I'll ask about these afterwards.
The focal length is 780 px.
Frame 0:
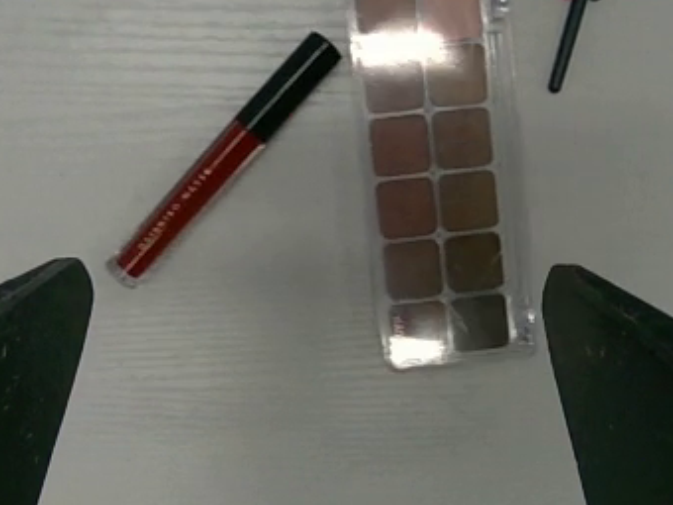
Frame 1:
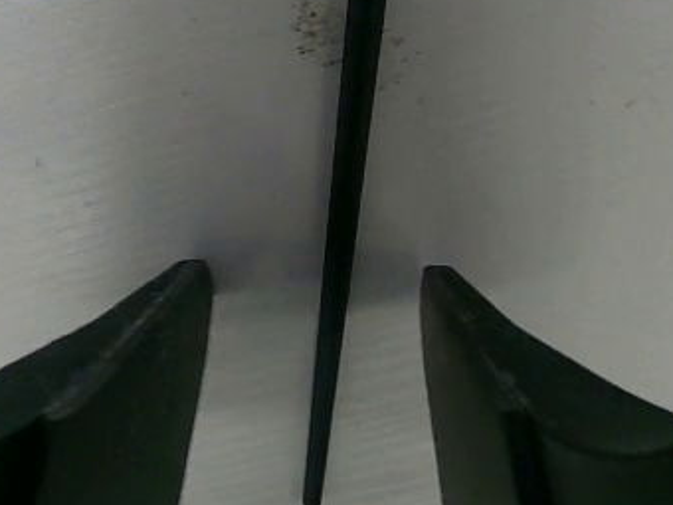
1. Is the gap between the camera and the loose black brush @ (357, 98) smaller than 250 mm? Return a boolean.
true
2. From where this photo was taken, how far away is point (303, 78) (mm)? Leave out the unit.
129
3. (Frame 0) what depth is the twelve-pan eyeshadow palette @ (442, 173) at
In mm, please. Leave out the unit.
257
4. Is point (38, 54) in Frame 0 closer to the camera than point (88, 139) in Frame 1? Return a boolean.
false
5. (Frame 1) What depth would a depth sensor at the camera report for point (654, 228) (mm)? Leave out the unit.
151
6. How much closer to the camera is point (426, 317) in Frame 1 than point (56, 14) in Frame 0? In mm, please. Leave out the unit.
111
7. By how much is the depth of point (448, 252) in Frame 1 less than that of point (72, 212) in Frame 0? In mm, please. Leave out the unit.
110
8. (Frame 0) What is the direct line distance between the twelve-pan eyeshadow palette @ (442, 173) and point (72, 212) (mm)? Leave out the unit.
125
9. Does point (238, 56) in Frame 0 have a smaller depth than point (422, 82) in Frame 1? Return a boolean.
false
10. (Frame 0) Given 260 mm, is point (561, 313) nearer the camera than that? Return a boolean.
true
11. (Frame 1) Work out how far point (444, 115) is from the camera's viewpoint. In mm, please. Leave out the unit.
135
